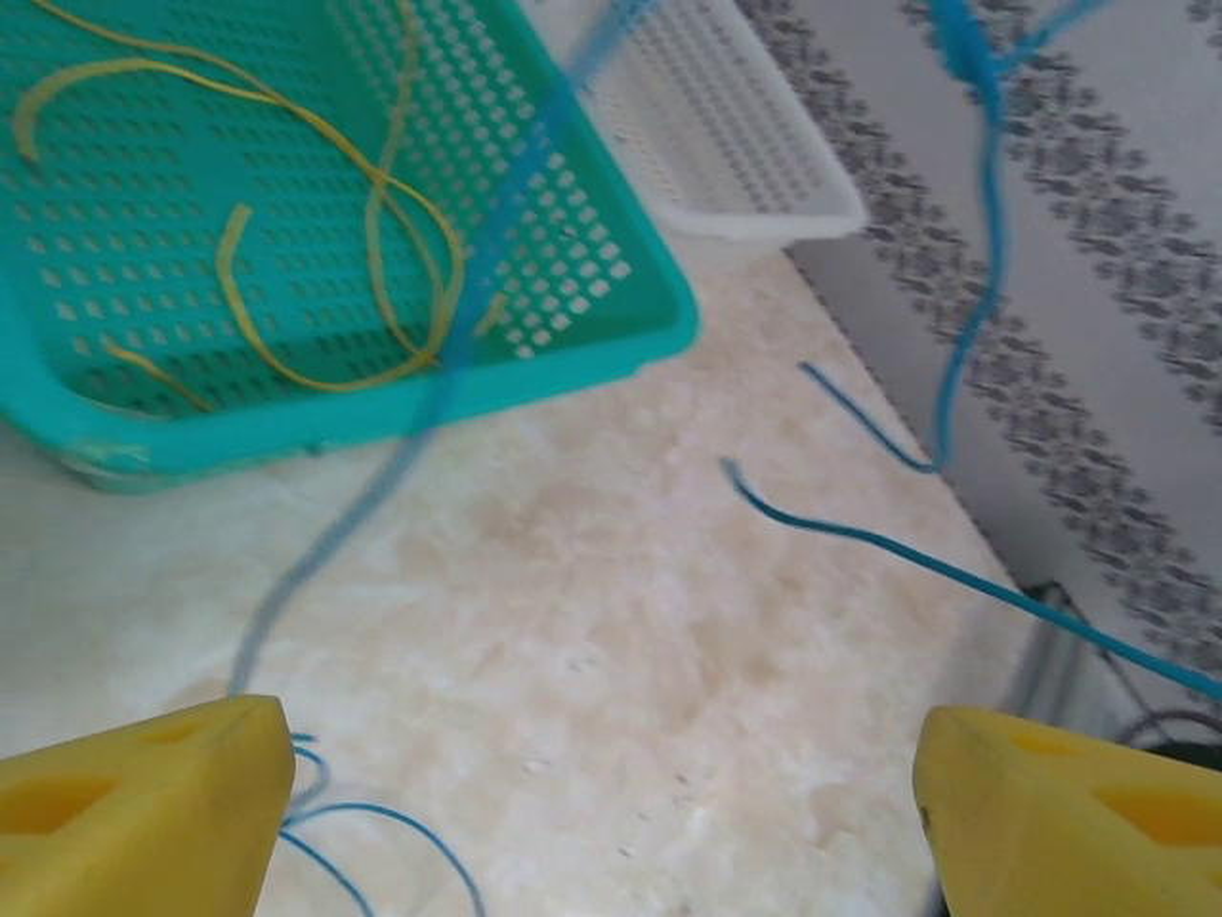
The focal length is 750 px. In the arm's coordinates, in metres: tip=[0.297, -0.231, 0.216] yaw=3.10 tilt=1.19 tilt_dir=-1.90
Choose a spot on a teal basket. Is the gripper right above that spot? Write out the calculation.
Teal basket: pixel (111, 228)
Where the gripper would land: (214, 898)
Gap right in the picture ≈ -0.110 m
Gap up in the picture ≈ 0.226 m
Picture right, in the arm's axes = (cos(yaw), sin(yaw)) = (cos(3.10), sin(3.10)) = (-0.999, 0.042)
Picture up, in the arm's axes = (-sin(yaw), cos(yaw)) = (-0.042, -0.999)
Move = gap right × picture right + gap up × picture up = -0.110 × (-0.999, 0.042) + 0.226 × (-0.042, -0.999) = (0.100, -0.230) m
Target = tip + move = (0.297, -0.231) + (0.100, -0.230) = (0.397, -0.461) m
Length of the move = √(0.100² + (-0.230)²) = 0.251 m
Lined up (within 0.02 m)? 0.251 ≥ 0.02, so no
